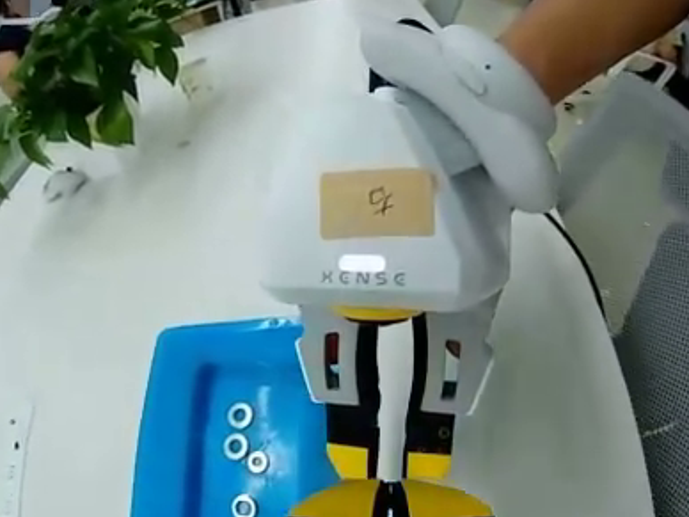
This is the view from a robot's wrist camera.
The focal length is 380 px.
### Give me a length estimate for the tan label. Tell me briefly.
2.6 cm or so.

